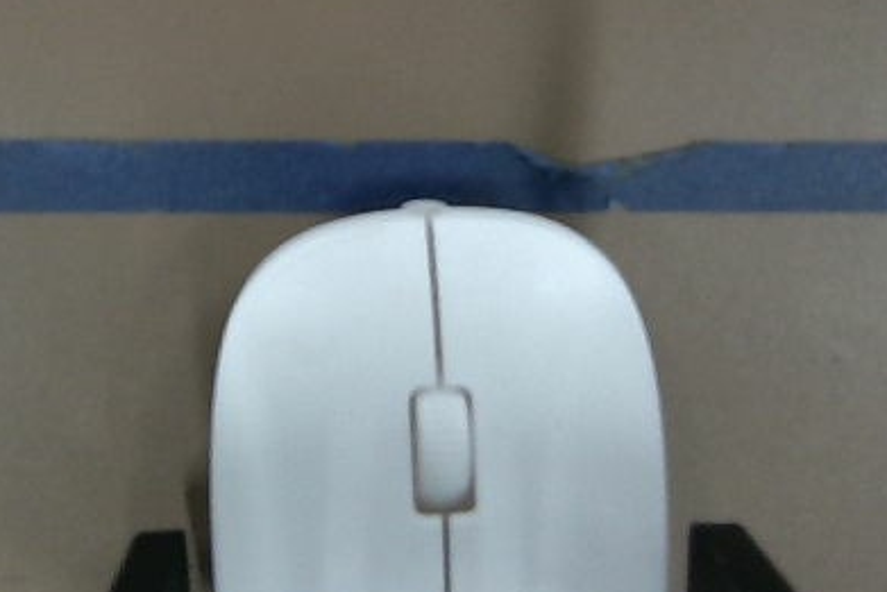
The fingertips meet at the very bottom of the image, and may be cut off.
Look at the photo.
Euclidean distance to the white mouse @ <438, 531> from fingertips: 3.3 centimetres
